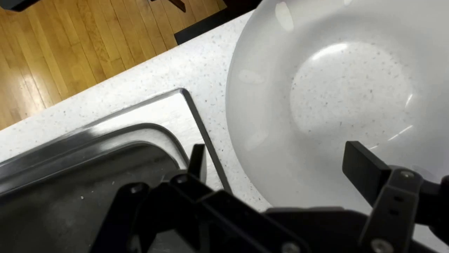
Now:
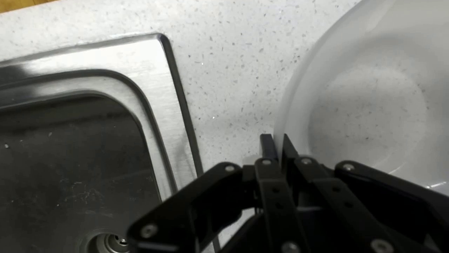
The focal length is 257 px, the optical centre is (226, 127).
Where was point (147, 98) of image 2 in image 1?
[178, 140]
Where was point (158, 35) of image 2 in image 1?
[180, 89]
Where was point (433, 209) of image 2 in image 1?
on the gripper
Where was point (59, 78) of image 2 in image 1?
[113, 135]
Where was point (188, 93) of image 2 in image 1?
[209, 131]
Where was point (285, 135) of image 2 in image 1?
moved
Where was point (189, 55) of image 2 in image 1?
[206, 100]
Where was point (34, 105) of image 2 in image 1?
[98, 159]
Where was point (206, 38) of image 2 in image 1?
[216, 85]
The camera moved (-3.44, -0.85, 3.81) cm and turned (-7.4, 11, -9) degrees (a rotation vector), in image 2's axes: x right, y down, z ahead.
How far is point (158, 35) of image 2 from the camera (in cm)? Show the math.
Match in image 1: (180, 89)
Lens distortion: small
Without the rotation = (180, 89) rotated by (7.4, -11, 9) degrees = (134, 40)
Shift in x = 134 - 158 = -24 px
Pixels from centre = 134 - 226 = -92 px
Depth = (focal length * move right - pixels from centre * move ahead) / shift = (257 * (-3.44) - (-92) * 3.81) / (-24) = (-884.08 - (-350.52)) / (-24) = -533.56 / (-24) = 22.2 cm
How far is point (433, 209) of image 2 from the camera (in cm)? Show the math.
Match in image 1: it moves with the camera, so can't triangulate
Depth by eye ~ 9.4 cm
